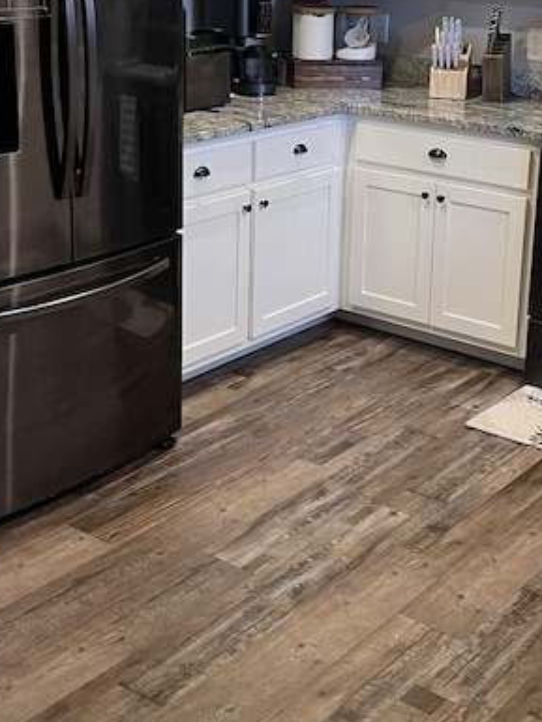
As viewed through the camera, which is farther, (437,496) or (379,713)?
(437,496)

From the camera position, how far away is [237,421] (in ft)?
12.9

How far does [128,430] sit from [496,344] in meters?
1.45

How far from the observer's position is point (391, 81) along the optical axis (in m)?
4.85

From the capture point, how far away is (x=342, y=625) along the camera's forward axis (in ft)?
9.45

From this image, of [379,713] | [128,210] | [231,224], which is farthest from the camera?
[231,224]

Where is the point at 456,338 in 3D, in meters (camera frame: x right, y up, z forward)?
(0.68, 0.08, 4.41)

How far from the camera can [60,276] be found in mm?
3157

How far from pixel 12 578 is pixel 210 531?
1.72 ft

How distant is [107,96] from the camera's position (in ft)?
10.2

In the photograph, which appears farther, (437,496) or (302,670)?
(437,496)

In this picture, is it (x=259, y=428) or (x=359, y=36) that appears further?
(x=359, y=36)

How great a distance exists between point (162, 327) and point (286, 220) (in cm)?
85

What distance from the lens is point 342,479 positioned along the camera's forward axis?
356 centimetres

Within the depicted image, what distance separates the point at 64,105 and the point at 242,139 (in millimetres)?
996

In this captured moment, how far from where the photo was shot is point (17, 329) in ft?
10.1

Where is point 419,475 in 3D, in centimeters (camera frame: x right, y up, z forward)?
(44, -33, 359)

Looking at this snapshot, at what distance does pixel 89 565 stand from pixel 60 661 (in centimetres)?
39

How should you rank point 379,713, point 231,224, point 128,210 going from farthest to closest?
1. point 231,224
2. point 128,210
3. point 379,713

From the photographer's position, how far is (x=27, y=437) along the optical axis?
3206 mm

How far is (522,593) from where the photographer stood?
301 centimetres

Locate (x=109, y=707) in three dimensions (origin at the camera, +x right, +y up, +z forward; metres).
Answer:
(-0.33, -0.71, 2.60)

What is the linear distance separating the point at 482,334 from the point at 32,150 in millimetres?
1933
